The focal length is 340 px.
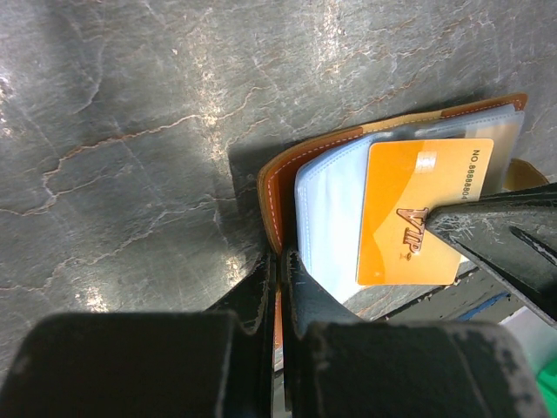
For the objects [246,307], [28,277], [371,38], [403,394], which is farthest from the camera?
[371,38]

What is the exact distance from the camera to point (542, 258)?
154mm

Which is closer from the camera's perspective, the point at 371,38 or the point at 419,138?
the point at 371,38

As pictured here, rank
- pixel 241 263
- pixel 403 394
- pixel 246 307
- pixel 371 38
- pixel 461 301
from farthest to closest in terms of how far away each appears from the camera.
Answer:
pixel 461 301 > pixel 241 263 > pixel 371 38 > pixel 246 307 > pixel 403 394

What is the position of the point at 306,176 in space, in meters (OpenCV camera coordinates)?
(0.008, -0.012, 0.124)

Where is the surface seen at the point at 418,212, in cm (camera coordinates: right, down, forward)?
(6.6, 0.1, 16.8)

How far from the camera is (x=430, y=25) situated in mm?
138

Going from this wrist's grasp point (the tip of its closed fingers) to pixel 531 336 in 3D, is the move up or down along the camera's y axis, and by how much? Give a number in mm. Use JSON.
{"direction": "down", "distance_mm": 165}

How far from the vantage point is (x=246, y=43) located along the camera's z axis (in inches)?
4.19

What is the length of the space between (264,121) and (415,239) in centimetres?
10.4

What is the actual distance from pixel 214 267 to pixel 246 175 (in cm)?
4.3

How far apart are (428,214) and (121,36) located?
147 millimetres

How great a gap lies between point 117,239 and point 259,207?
5.4 centimetres

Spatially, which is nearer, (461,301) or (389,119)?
(389,119)

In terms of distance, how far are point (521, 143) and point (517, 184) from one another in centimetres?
4.2

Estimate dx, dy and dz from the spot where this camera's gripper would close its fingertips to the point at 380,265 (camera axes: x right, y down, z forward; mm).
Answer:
(54, 10, 33)

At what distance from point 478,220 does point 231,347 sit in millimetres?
156

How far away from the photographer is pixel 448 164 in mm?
155

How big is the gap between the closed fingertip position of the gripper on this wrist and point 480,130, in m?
0.112

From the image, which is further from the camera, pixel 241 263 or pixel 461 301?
pixel 461 301

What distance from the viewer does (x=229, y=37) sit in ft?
0.338

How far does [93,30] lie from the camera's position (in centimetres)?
8.6

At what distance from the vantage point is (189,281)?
0.461 ft

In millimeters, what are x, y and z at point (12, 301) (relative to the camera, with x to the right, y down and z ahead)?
(-88, 30, 109)

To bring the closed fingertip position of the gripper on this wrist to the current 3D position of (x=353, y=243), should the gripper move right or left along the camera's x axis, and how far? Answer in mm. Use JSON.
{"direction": "right", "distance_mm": 36}

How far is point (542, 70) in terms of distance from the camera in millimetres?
193

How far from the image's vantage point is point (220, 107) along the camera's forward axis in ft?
0.368
